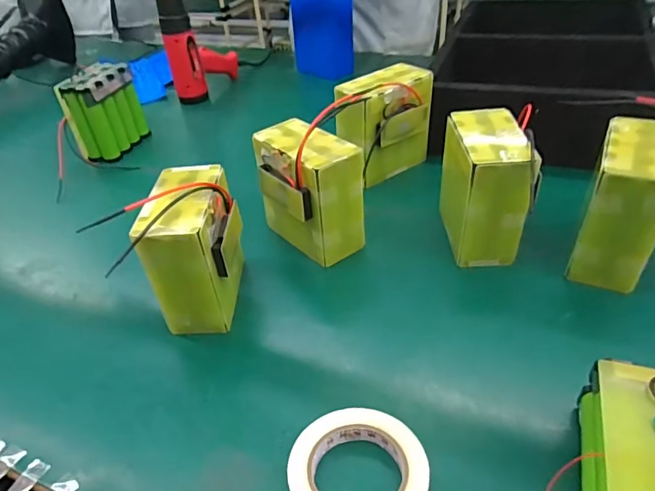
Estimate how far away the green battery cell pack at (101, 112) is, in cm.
95.0
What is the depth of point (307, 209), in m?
0.599
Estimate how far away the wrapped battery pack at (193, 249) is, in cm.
56.7
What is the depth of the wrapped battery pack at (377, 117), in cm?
78.0
